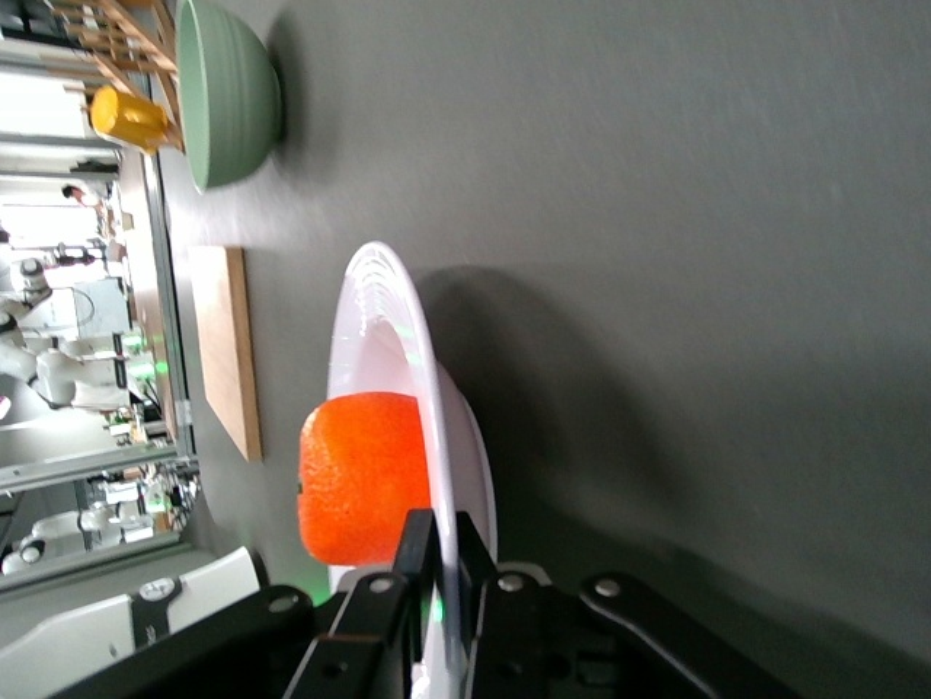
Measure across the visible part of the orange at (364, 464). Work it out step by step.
Physical size: about 5.8 cm
Opposite edges: (364, 393), (364, 564)
Size in the image = 564 - 393 = 171 px
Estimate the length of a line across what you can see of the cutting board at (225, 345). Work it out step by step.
Physical size: about 24.1 cm
Opposite edges: (216, 246), (234, 444)
Size in the image = sqrt((234 - 216)^2 + (444 - 246)^2) = 199 px
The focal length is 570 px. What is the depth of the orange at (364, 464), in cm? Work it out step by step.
Depth = focal length * physical size / size in the image = 570 * 5.8 / 171 = 19.3 cm
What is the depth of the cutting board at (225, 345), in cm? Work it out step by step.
Depth = focal length * physical size / size in the image = 570 * 24.1 / 199 = 69.0 cm
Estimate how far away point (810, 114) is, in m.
0.114
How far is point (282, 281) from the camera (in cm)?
46.7
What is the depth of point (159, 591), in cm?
67.0
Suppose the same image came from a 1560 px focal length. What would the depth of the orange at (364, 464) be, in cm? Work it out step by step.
Depth = focal length * physical size / size in the image = 1560 * 5.8 / 171 = 52.9 cm
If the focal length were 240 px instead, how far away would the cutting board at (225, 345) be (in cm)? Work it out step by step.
Depth = focal length * physical size / size in the image = 240 * 24.1 / 199 = 29.1 cm
